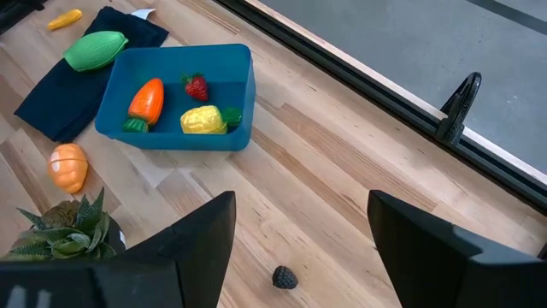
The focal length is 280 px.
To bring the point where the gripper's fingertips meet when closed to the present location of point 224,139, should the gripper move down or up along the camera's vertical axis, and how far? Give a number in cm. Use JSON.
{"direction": "up", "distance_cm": 3.6}

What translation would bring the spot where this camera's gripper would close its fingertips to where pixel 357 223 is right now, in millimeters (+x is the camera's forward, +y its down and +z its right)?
(208, 61, 80)

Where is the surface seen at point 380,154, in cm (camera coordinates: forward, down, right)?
(34.3, 0.0, 12.6)

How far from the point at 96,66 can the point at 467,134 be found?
533 mm

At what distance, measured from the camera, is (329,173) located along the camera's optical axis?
34.3 cm

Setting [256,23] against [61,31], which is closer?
[256,23]

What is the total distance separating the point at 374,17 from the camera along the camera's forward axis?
59.16 inches

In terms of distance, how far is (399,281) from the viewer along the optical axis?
0.273 feet

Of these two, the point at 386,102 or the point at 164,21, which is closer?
the point at 386,102

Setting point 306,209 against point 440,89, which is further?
point 440,89

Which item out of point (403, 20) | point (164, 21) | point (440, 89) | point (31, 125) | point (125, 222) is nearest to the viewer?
point (125, 222)

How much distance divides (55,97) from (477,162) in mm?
589

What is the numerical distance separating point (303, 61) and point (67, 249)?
1.162ft

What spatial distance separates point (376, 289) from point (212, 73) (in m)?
0.34

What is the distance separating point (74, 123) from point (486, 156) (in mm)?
552

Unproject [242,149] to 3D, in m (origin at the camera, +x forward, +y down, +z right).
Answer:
(0.366, -0.007, -0.048)

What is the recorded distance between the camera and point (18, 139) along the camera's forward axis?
0.42 m

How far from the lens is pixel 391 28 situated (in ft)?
4.80

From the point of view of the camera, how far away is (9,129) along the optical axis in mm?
431

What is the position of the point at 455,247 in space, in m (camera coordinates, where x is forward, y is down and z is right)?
(0.062, 0.021, 0.040)

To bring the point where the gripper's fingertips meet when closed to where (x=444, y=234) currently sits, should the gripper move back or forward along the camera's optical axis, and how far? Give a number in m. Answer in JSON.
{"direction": "back", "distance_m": 0.041}

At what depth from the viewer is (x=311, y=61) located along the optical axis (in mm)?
400

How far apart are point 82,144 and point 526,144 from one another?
1.55 m

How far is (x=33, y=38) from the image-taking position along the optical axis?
499 millimetres

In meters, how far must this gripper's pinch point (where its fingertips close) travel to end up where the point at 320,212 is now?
0.23

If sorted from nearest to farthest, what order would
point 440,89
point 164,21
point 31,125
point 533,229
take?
point 533,229
point 31,125
point 164,21
point 440,89

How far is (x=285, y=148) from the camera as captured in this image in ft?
1.19
